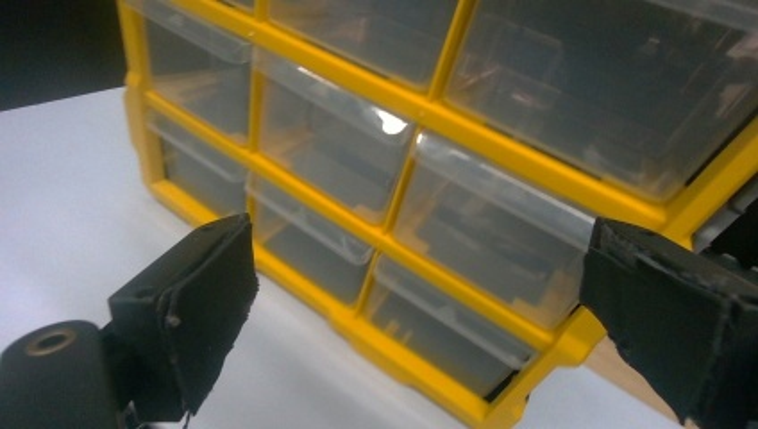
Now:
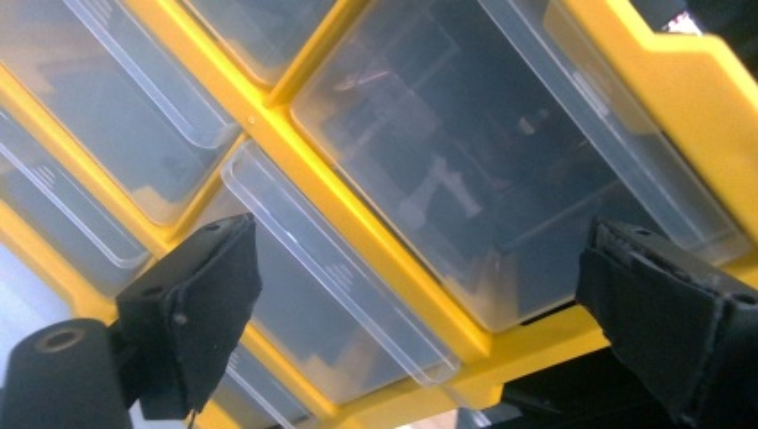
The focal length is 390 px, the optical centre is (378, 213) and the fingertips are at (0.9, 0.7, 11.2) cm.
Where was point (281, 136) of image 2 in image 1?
[444, 117]
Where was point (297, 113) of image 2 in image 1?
[451, 99]
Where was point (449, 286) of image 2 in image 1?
[611, 181]
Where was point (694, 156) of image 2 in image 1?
out of view
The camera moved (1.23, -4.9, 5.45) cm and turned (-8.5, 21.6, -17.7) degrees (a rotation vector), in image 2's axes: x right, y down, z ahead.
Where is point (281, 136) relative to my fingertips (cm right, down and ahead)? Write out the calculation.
Match in image 1: (444, 117)
Lens distortion: small
With the camera's turn undone = (444, 117) rotated by (8.5, -21.6, 17.7) degrees = (334, 57)
Disparity in y = 57 - 136 = -79 px
Pixels from centre = 57 - 213 = -156 px
Depth = (focal length * move down - pixels from centre * move ahead) / disparity = (390 * (-4.9) - (-156) * 5.45) / (-79) = (-1911 - (-850.2)) / (-79) = -1060.8 / (-79) = 13.4 cm
Right of the camera = (x - centre x) * depth / focal length = (281 - 378) * 13.4 / 390 = -3.3 cm
Down from the camera = (y - centre y) * depth / focal length = (136 - 213) * 13.4 / 390 = -2.6 cm
Offset = (right, down, depth) - fingertips = (-3.3, -2.6, 13.4) - (0.9, 0.7, 11.2) = (-4.2, -3.3, 2.2) cm
Would the fingertips close on that exact spot? no
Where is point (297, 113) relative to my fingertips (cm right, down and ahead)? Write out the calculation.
Match in image 1: (451, 99)
Lens distortion: small
With the camera's turn undone = (451, 99) rotated by (8.5, -21.6, 17.7) degrees = (346, 42)
Disparity in y = 42 - 113 = -71 px
Pixels from centre = 42 - 213 = -171 px
Depth = (focal length * move down - pixels from centre * move ahead) / disparity = (390 * (-4.9) - (-171) * 5.45) / (-71) = (-1911 - (-931.95)) / (-71) = -979.05 / (-71) = 13.8 cm
Right of the camera = (x - centre x) * depth / focal length = (297 - 378) * 13.8 / 390 = -2.9 cm
Down from the camera = (y - centre y) * depth / focal length = (113 - 213) * 13.8 / 390 = -3.5 cm
Offset = (right, down, depth) - fingertips = (-2.9, -3.5, 13.8) - (0.9, 0.7, 11.2) = (-3.8, -4.2, 2.6) cm
Would the fingertips close on that exact spot? no
